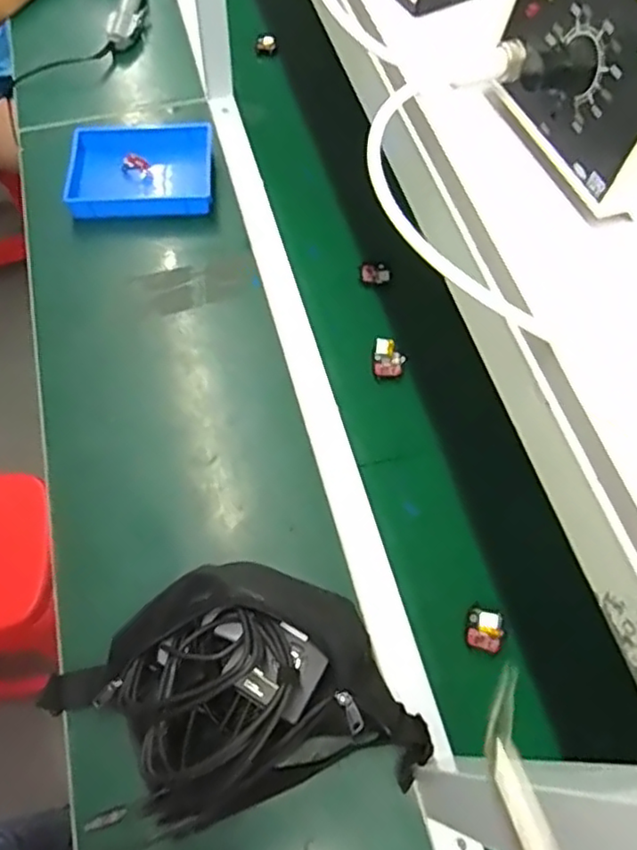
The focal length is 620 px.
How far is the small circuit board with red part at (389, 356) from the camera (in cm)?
75.5
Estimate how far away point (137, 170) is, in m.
0.864
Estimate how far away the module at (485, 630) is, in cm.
61.3
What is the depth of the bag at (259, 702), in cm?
53.6
